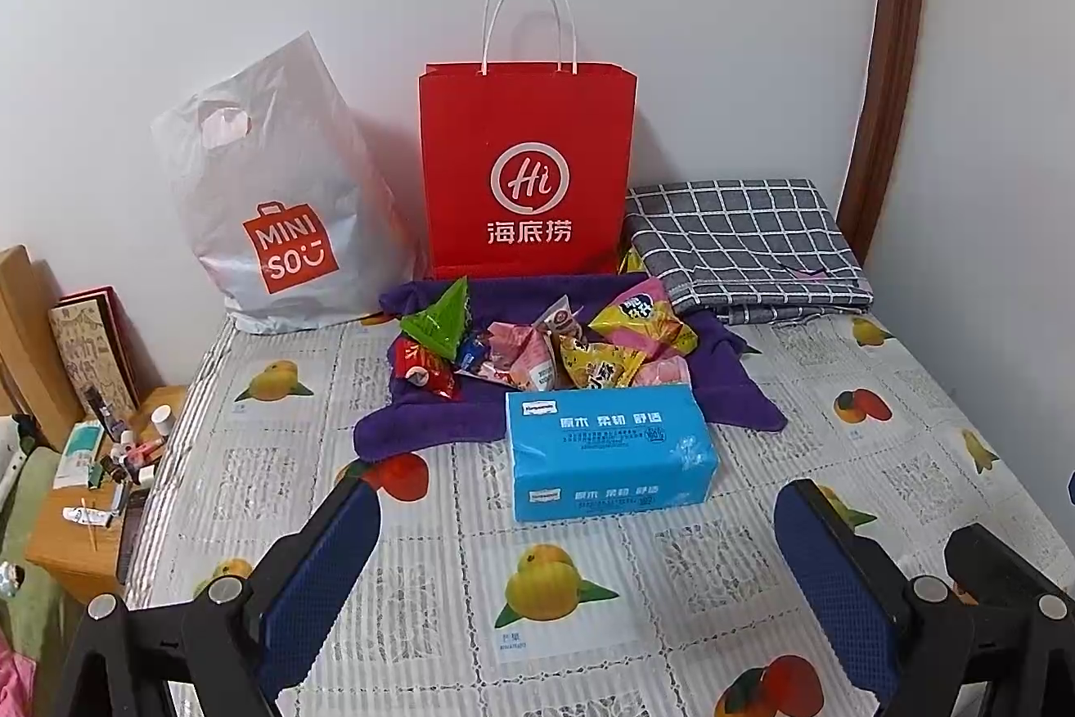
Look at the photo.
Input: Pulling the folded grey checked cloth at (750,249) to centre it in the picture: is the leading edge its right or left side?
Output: Left
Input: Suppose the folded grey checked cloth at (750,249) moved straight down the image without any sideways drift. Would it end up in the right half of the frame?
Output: Yes
